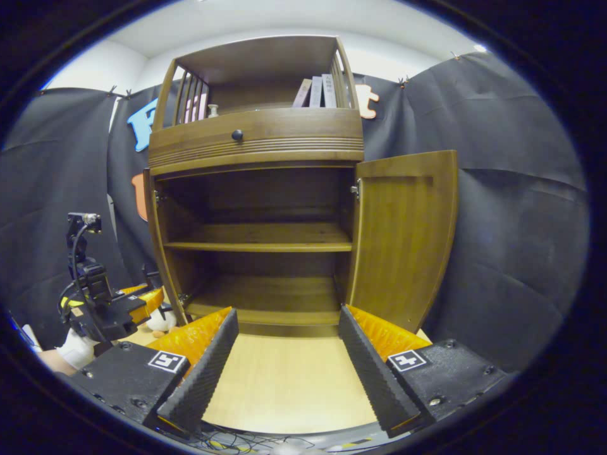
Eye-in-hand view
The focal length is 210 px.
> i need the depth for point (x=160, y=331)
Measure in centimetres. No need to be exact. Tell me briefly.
Approximately 51 centimeters.
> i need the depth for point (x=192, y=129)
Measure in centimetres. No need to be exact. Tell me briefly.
Approximately 40 centimeters.
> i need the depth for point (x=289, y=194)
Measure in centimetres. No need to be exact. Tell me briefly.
Approximately 81 centimeters.
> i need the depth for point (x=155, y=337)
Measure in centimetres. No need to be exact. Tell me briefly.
Approximately 48 centimeters.
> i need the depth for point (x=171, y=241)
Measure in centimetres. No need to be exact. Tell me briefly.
Approximately 52 centimeters.
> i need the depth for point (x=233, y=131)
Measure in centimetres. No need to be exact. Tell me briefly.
Approximately 40 centimeters.
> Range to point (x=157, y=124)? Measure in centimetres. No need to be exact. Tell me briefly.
That's 40 centimeters.
